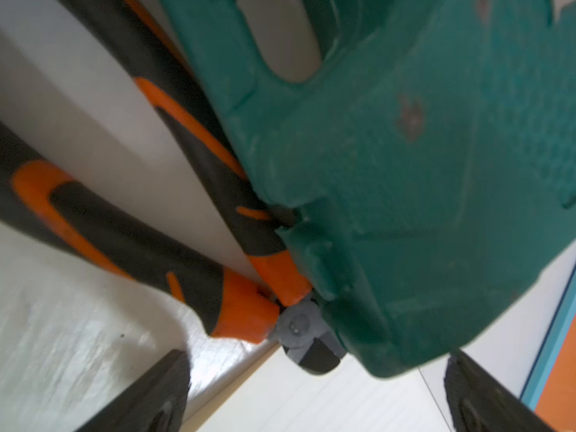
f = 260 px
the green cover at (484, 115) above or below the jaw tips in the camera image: Above.
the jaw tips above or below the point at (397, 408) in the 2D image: Above.
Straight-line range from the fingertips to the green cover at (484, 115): 8.8 centimeters.
